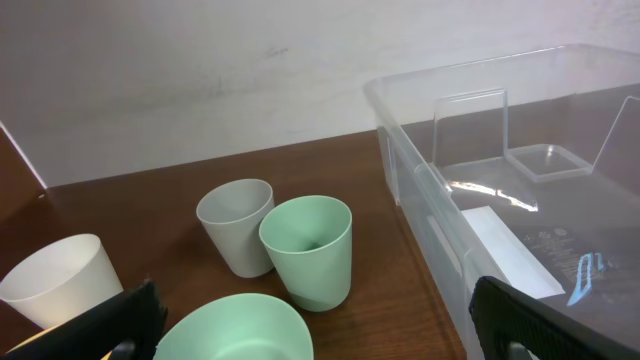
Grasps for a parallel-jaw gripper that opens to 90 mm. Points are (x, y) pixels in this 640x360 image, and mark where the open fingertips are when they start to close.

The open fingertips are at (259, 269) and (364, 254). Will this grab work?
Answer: Yes

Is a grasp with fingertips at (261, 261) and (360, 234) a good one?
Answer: Yes

